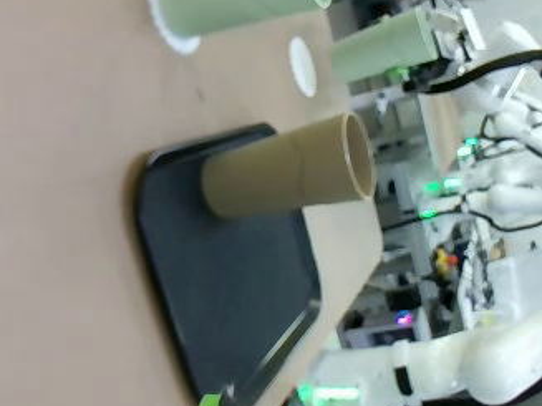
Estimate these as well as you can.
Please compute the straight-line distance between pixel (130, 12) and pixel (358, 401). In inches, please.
Roughly 31.2 inches.
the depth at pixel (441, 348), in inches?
Roughly 40.6 inches.
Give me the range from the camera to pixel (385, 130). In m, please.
Roughly 3.835 meters.
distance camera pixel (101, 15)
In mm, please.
Roughly 507 millimeters.
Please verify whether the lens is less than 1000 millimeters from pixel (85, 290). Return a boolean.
True
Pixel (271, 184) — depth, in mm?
Roughly 570 millimeters.
